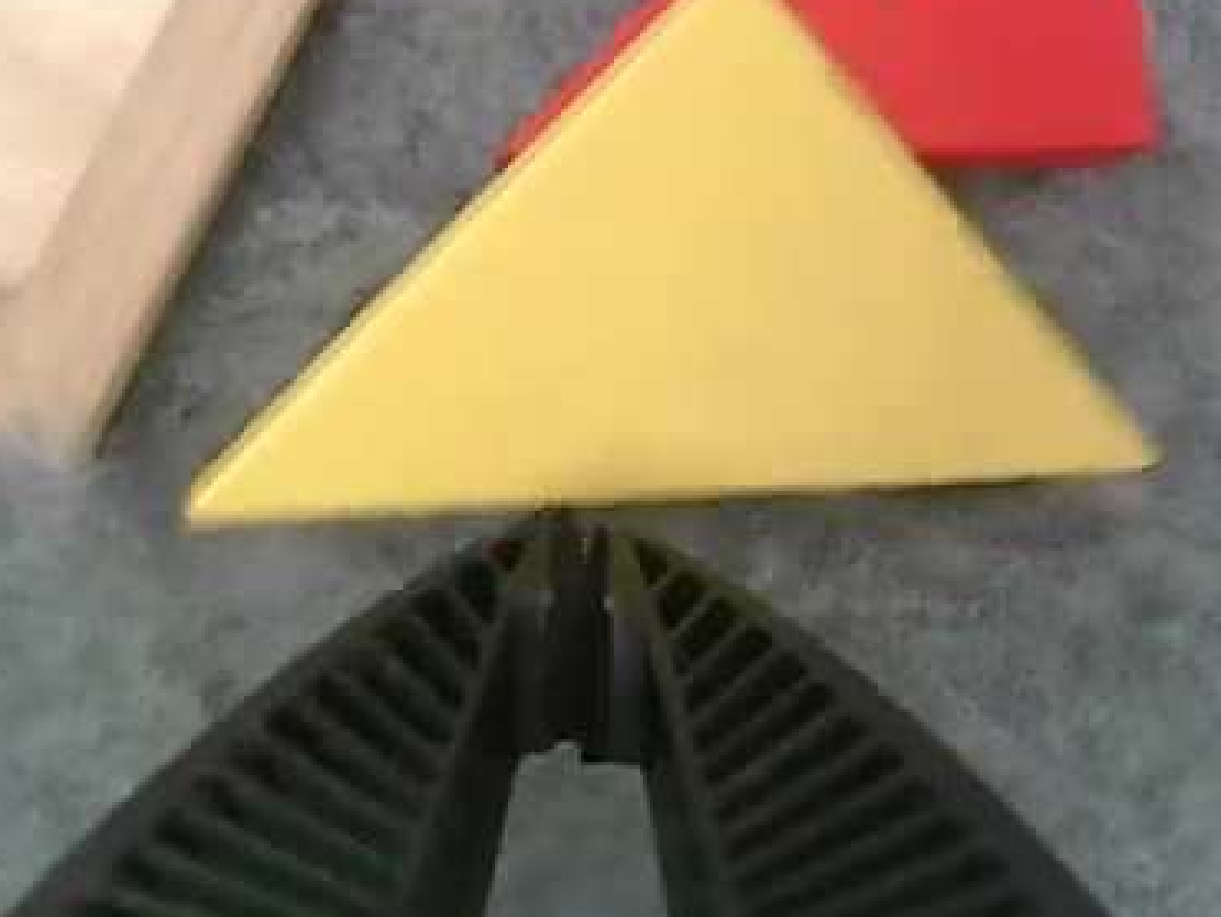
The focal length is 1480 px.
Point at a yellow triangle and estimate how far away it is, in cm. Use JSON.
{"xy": [714, 295], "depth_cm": 14.0}
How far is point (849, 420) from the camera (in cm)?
14.4
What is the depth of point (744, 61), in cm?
13.8
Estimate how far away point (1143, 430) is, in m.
0.163
